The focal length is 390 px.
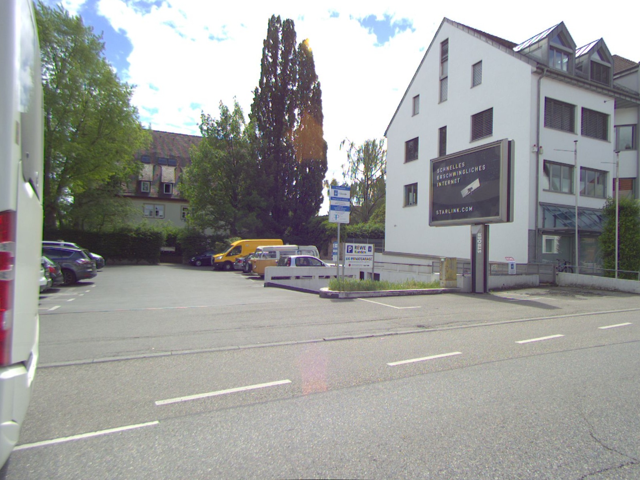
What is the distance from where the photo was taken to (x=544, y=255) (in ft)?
69.1

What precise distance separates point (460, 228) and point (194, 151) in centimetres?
3019

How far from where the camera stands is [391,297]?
12.2 m

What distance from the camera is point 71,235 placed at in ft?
5.94

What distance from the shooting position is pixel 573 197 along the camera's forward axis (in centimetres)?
1794

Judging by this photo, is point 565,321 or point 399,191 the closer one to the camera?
point 565,321

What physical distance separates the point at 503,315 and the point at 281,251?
15855 mm

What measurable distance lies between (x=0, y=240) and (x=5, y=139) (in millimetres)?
456

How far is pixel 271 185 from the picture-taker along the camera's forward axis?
45.2 metres

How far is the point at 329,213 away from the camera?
13383mm

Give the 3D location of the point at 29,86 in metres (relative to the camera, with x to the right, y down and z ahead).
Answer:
(-1.32, -0.67, 1.81)

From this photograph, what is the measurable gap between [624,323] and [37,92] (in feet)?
35.7

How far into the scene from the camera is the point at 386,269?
101ft

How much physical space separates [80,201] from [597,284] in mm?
19686

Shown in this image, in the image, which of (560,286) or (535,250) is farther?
(535,250)

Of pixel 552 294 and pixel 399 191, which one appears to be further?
pixel 399 191

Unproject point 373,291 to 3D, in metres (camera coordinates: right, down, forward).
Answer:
(1.79, 1.62, 12.98)

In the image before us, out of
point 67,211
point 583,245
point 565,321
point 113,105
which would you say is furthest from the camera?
point 583,245

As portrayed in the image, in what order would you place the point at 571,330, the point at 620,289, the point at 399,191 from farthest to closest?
the point at 399,191 > the point at 620,289 > the point at 571,330

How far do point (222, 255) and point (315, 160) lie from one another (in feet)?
61.3

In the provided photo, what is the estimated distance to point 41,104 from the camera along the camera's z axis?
1.86 meters

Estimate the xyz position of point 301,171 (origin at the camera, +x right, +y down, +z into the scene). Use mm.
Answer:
(-2099, -7487, 44453)

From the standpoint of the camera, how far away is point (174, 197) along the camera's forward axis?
57.0 m
